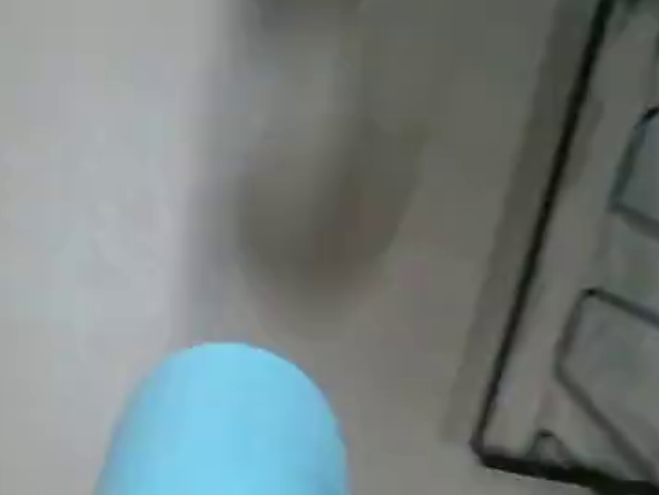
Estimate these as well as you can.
What is the depth value of point (89, 90) in centimetres? A rough figure will do.

about 31 cm

If I drew a straight line from point (443, 246) to point (485, 239), how long would it be in centimetres? A rough figure will do.

about 2 cm

In the actual world, point (601, 385) is how far from point (364, 35) in centimetres? A rough figure will do.

about 20 cm

